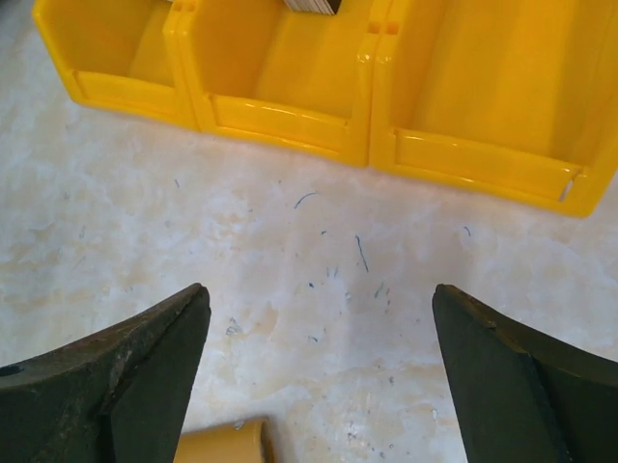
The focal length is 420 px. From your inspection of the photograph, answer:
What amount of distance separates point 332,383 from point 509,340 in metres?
0.183

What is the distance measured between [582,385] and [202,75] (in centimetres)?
25.6

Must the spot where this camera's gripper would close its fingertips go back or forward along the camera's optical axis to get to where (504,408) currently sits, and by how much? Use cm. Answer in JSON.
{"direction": "back", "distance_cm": 5.9}

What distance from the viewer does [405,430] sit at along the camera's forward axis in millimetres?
238

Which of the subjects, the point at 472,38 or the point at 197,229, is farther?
the point at 197,229

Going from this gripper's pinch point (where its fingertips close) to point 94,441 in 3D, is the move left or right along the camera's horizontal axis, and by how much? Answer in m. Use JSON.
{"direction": "left", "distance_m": 0.044}

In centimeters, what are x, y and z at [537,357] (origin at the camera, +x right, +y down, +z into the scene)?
(4.5, 2.5, 7.9)

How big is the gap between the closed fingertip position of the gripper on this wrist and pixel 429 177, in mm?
115

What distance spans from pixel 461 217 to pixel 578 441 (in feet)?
0.652

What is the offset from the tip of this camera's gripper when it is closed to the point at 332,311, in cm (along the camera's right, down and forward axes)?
(1.0, 2.9, 11.7)

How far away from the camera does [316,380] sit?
10.26 inches

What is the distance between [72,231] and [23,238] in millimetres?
51

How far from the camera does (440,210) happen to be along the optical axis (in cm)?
25.5

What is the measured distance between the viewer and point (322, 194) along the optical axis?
0.282 metres

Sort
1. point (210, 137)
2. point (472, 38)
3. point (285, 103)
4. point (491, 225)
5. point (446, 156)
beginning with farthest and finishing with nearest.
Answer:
point (210, 137)
point (285, 103)
point (472, 38)
point (491, 225)
point (446, 156)

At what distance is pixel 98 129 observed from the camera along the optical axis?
35.7cm

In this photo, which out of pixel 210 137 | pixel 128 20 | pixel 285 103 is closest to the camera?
pixel 285 103

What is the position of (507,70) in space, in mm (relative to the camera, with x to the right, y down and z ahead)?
(123, -100, 251)

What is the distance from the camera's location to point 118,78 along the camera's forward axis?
29.8cm

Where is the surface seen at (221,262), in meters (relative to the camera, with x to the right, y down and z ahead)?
(-0.061, 0.022, 0.297)

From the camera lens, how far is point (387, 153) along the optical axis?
23.1cm

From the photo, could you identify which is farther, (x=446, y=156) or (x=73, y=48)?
(x=73, y=48)

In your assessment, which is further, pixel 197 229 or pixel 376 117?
pixel 197 229

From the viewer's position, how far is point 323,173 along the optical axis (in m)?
0.285

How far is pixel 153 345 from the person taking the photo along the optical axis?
0.103 meters

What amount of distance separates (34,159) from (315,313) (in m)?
0.288

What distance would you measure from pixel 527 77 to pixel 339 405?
0.231m
